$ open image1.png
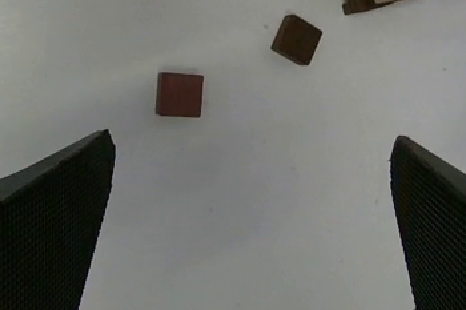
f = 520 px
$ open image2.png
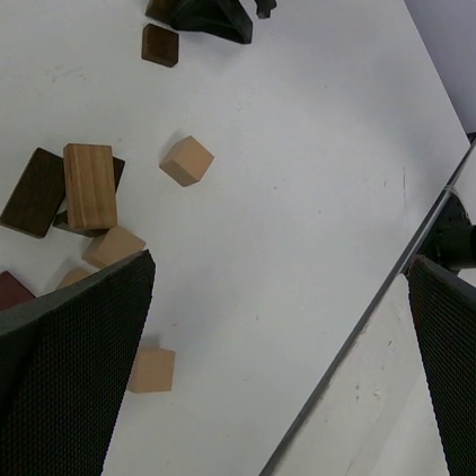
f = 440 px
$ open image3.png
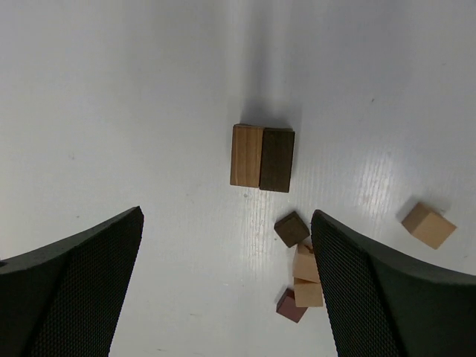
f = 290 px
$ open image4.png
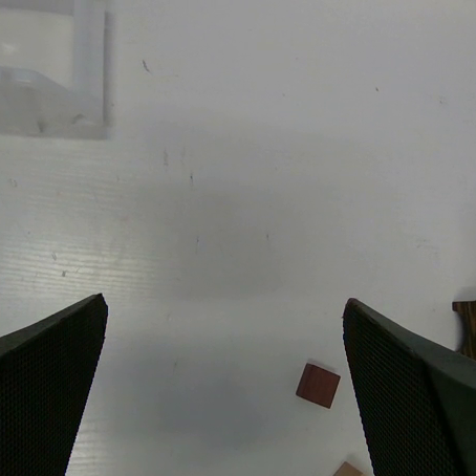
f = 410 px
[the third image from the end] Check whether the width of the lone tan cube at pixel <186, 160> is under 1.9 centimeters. No
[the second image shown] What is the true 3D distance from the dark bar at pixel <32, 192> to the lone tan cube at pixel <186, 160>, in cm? I get 11.9 centimeters.
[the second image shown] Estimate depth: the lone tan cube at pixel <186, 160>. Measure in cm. That's 37.6 centimeters.
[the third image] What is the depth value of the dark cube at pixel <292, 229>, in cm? Roughly 32.5 centimeters from the viewpoint.
